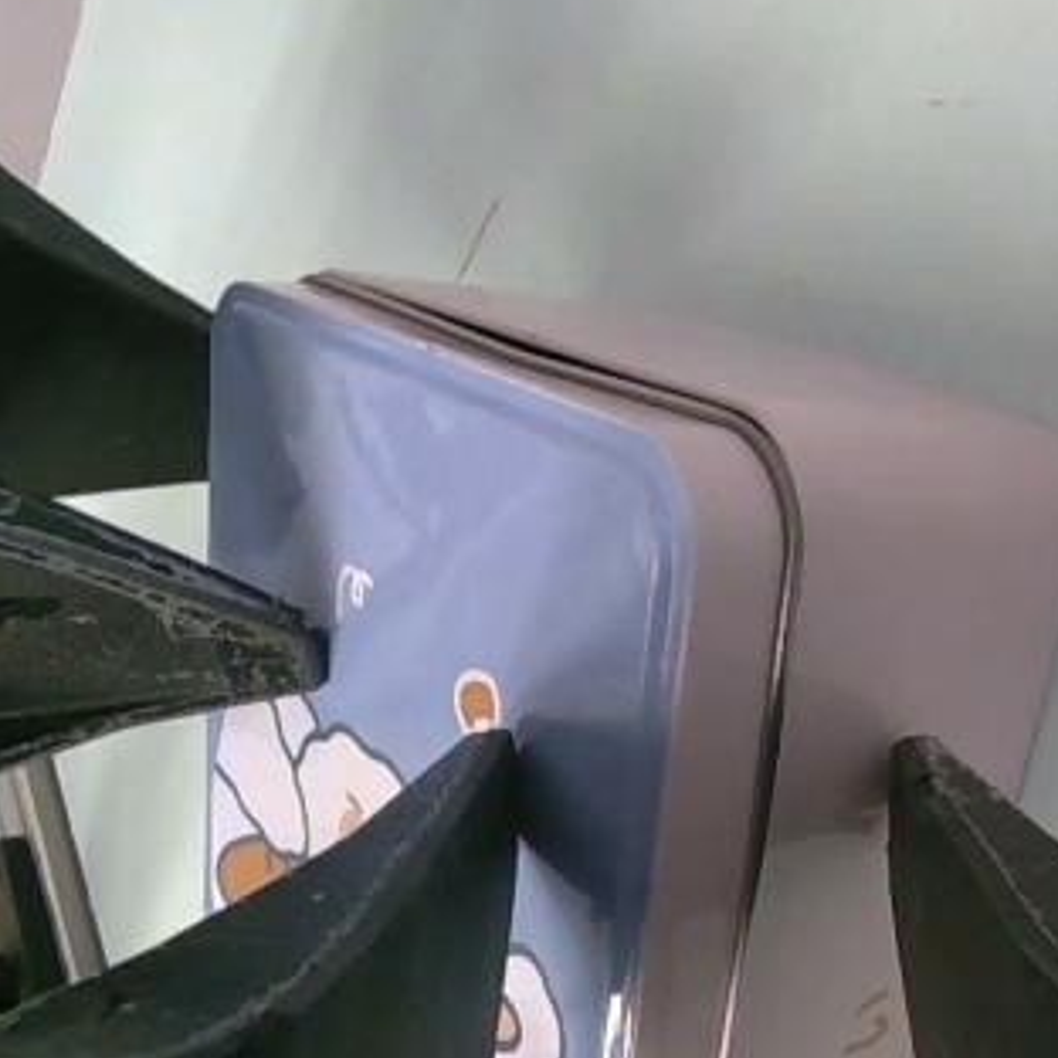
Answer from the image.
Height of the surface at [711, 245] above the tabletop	0.0cm
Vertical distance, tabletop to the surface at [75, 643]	9.5cm
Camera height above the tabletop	15.1cm
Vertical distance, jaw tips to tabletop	5.2cm
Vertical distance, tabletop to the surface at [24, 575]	10.3cm
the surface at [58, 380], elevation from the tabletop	8.5cm
